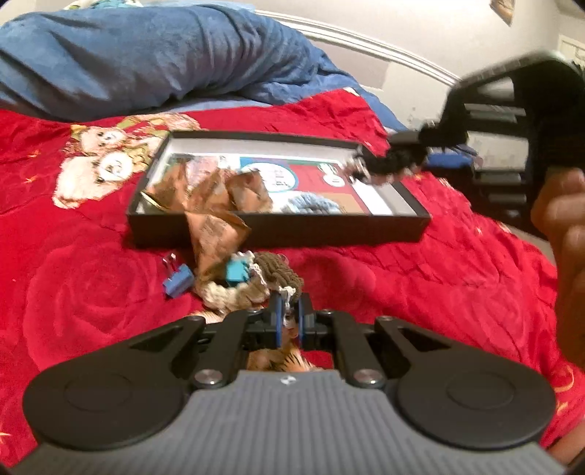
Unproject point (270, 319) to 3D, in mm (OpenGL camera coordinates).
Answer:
(-7, -34, -102)

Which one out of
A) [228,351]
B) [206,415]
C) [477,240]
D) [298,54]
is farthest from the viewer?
[298,54]

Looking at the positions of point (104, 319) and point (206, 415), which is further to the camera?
point (104, 319)

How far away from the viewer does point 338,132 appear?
58.7 cm

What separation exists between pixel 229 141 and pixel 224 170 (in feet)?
0.224

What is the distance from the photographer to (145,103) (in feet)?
1.780

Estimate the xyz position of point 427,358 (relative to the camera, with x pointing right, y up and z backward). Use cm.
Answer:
(3.8, -3.4, -6.1)

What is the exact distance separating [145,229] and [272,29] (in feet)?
2.286

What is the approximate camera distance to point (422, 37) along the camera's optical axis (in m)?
1.080

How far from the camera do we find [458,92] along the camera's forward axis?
0.385ft

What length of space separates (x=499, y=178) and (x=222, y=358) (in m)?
0.190

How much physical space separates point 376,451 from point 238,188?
0.250 m

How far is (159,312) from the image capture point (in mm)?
186

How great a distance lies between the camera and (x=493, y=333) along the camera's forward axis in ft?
0.617

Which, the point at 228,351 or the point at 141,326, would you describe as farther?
the point at 141,326

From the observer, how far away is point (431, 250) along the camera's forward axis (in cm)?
29.7

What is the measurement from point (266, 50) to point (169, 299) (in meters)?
0.719

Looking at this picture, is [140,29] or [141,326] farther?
[140,29]

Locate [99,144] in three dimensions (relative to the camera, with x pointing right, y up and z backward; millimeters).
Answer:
(-330, 152, -371)

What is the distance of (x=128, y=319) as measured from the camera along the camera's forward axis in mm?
171

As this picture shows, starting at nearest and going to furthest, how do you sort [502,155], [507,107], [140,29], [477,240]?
[507,107] → [477,240] → [140,29] → [502,155]

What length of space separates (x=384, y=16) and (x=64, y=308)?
1.558m

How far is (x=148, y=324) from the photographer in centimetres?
17.5
